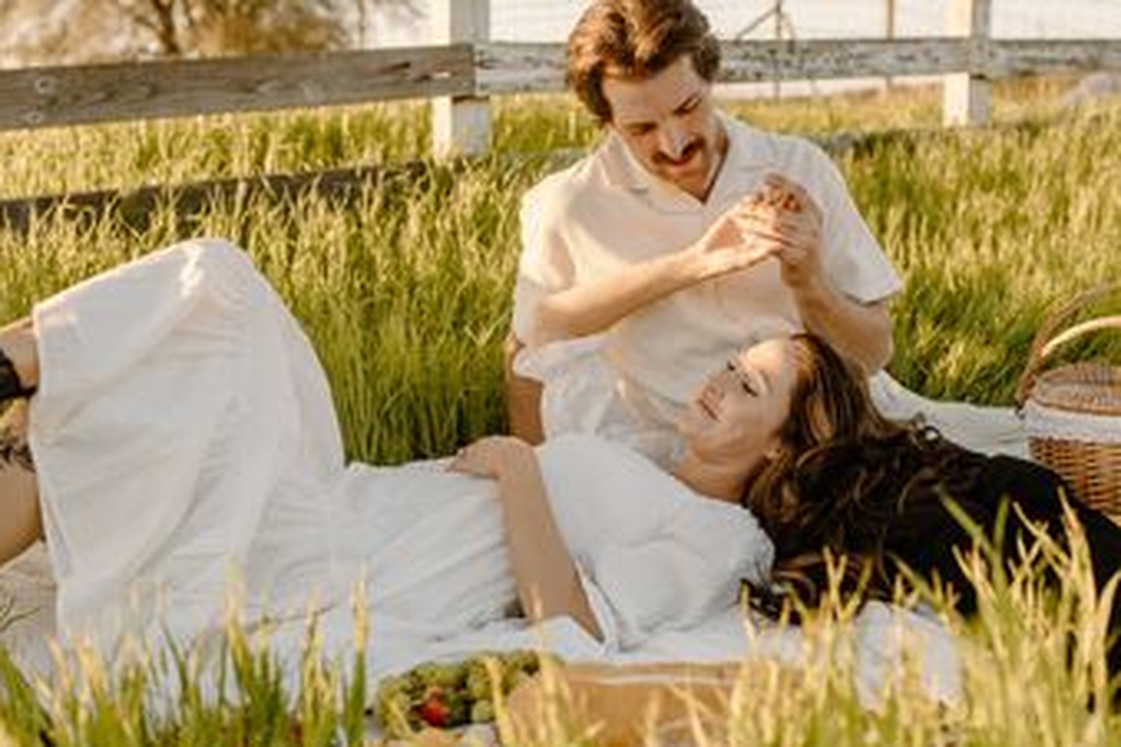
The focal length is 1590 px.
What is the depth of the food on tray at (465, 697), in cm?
253.3
